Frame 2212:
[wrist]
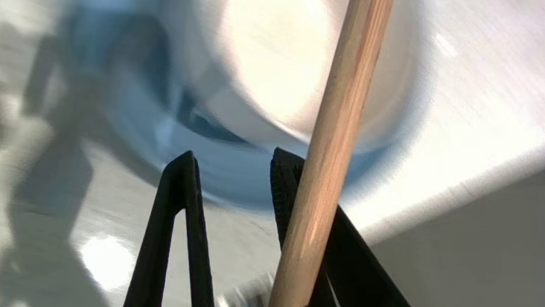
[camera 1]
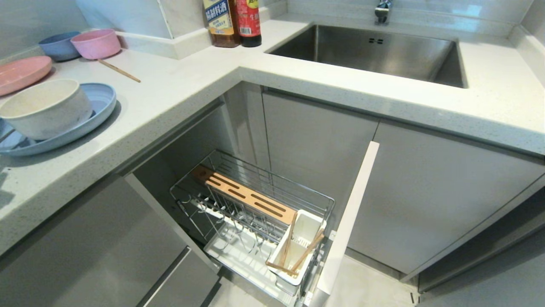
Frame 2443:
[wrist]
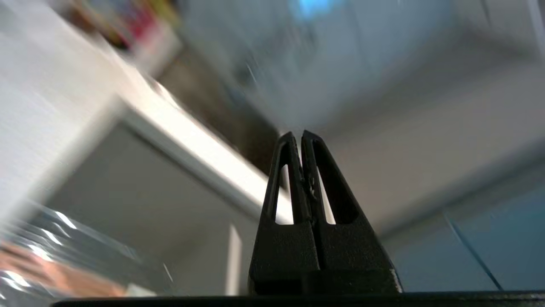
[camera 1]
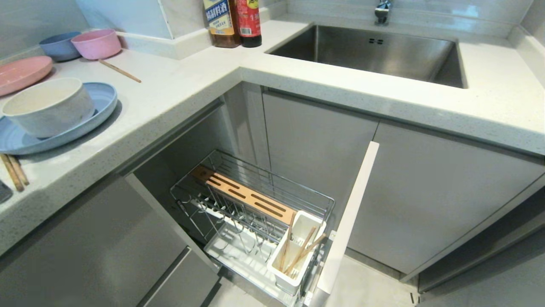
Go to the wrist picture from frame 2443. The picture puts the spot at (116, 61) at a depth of 22 inches.
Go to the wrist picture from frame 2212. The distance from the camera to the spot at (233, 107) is 9 inches.
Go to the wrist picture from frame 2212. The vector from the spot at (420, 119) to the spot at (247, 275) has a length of 6 inches.
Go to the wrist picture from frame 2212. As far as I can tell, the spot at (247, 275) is 10 inches from the camera.
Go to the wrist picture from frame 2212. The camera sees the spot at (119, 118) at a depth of 9 inches.
